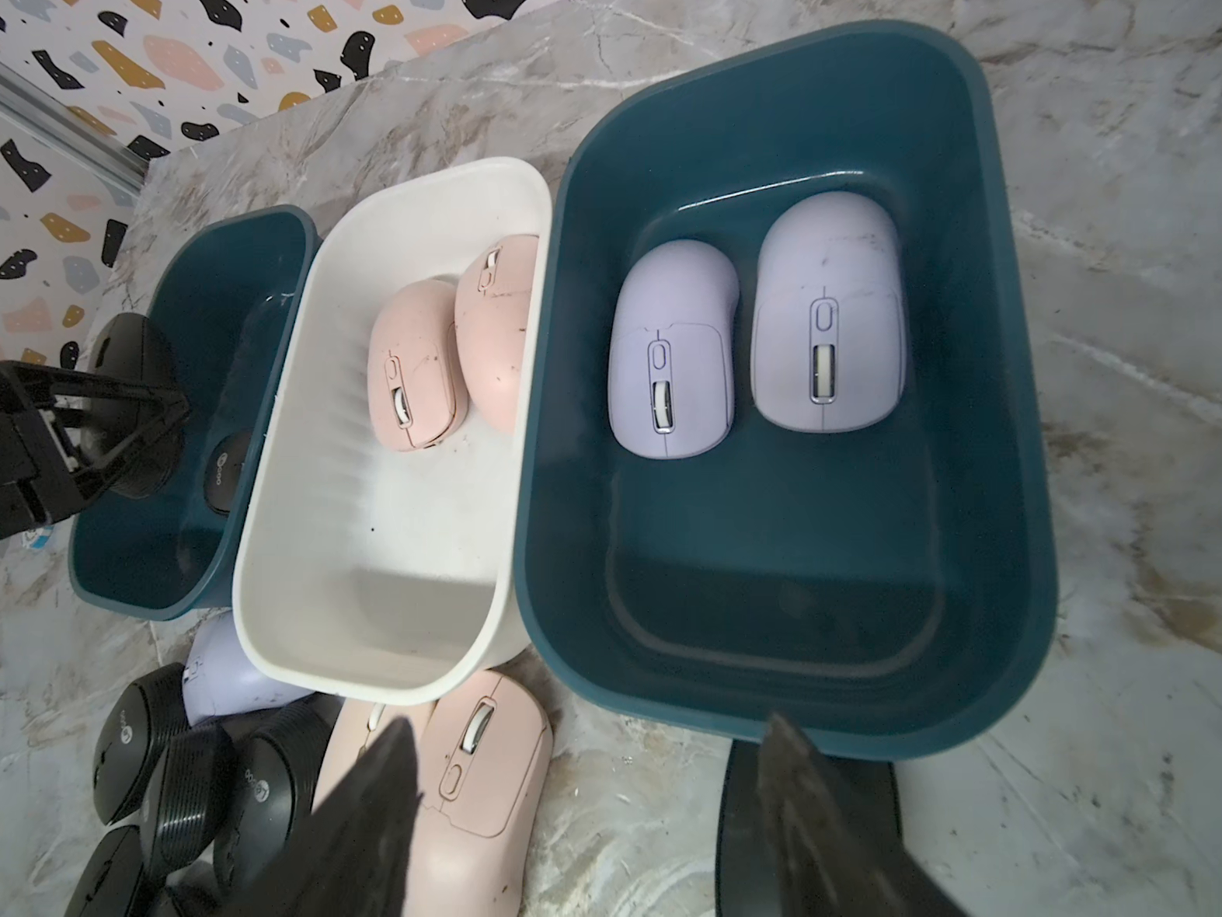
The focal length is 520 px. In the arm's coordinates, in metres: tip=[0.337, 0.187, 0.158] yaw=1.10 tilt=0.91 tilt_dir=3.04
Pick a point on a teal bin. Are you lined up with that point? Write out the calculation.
Teal bin: at (826, 578)
Going straight down, the gripper lands at: (695, 714)
Error right in the image ~ 0.041 m
Error up in the image ~ 0.045 m
Image right, in the arm's axes = (cos(yaw), sin(yaw)) = (cos(1.10), sin(1.10)) = (0.454, 0.891)
Image up, in the arm's axes = (-sin(yaw), cos(yaw)) = (-0.891, 0.454)
Move = error right * image right + error up * image up = 0.041 * (0.454, 0.891) + 0.045 * (-0.891, 0.454) = (-0.021, 0.057) m
Target = tip + move = (0.337, 0.187) + (-0.021, 0.057) = (0.316, 0.244) m
Length of the move = sqrt((-0.021)**2 + 0.057**2) = 0.061 m
Lined up (within 0.02 m)? 0.061 >= 0.02, so no
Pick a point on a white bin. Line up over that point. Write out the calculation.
White bin: at (376, 608)
Going straight down, the gripper lands at: (695, 714)
Error right in the image ~ -0.197 m
Error up in the image ~ 0.039 m
Image right, in the arm's axes = (cos(yaw), sin(yaw)) = (cos(1.10), sin(1.10)) = (0.454, 0.891)
Image up, in the arm's axes = (-sin(yaw), cos(yaw)) = (-0.891, 0.454)
Move = error right * image right + error up * image up = -0.197 * (0.454, 0.891) + 0.039 * (-0.891, 0.454) = (-0.124, -0.158) m
Target = tip + move = (0.337, 0.187) + (-0.124, -0.158) = (0.213, 0.029) m
Length of the move = sqrt((-0.124)**2 + (-0.158)**2) = 0.201 m
Lined up already (within 0.02 m)? 0.201 >= 0.02, so no
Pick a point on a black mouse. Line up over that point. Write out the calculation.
Black mouse: at (225, 461)
Going straight down, the gripper lands at: (695, 714)
Error right in the image ~ -0.307 m
Error up in the image ~ 0.125 m
Image right, in the arm's axes = (cos(yaw), sin(yaw)) = (cos(1.10), sin(1.10)) = (0.454, 0.891)
Image up, in the arm's axes = (-sin(yaw), cos(yaw)) = (-0.891, 0.454)
Move = error right * image right + error up * image up = -0.307 * (0.454, 0.891) + 0.125 * (-0.891, 0.454) = (-0.251, -0.217) m
Target = tip + move = (0.337, 0.187) + (-0.251, -0.217) = (0.086, -0.030) m
Length of the move = sqrt((-0.251)**2 + (-0.217)**2) = 0.332 m
Lined up already (within 0.02 m)? 0.332 >= 0.02, so no
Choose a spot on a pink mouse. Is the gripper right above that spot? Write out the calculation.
Pink mouse: at (417, 390)
Going straight down, the gripper lands at: (695, 714)
Error right in the image ~ -0.154 m
Error up in the image ~ 0.145 m
Image right, in the arm's axes = (cos(yaw), sin(yaw)) = (cos(1.10), sin(1.10)) = (0.454, 0.891)
Image up, in the arm's axes = (-sin(yaw), cos(yaw)) = (-0.891, 0.454)
Move = error right * image right + error up * image up = -0.154 * (0.454, 0.891) + 0.145 * (-0.891, 0.454) = (-0.199, -0.071) m
Target = tip + move = (0.337, 0.187) + (-0.199, -0.071) = (0.138, 0.116) m
Length of the move = sqrt((-0.199)**2 + (-0.071)**2) = 0.211 m
Lined up (within 0.02 m)? 0.211 >= 0.02, so no
